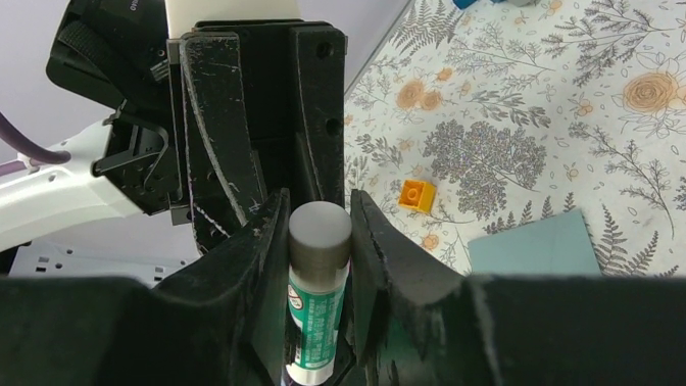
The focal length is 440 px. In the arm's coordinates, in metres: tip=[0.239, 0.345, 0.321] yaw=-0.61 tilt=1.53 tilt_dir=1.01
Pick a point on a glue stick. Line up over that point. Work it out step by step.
Glue stick: pixel (320, 222)
Going straight down, the gripper lands at: (627, 345)
Error right in the image ≈ 0.009 m, after correcting for the viewing angle (in raw pixels, the point is left of the landing spot)
Error up in the image ≈ -0.015 m, after correcting for the viewing angle (in raw pixels, the point is above the landing spot)
Image right, in the arm's axes = (cos(yaw), sin(yaw)) = (cos(-0.61), sin(-0.61)) = (0.820, -0.573)
Image up, in the arm's axes = (-sin(yaw), cos(yaw)) = (0.573, 0.820)
Move = error right × image right + error up × image up = 0.009 × (0.820, -0.573) + (-0.015) × (0.573, 0.820) = (-0.001, -0.017) m
Target = tip + move = (0.239, 0.345) + (-0.001, -0.017) = (0.238, 0.328) m
Distance to move = √((-0.001)² + (-0.017)²) = 0.017 m
Already lined up (within 0.02 m)? 0.017 < 0.02, so yes
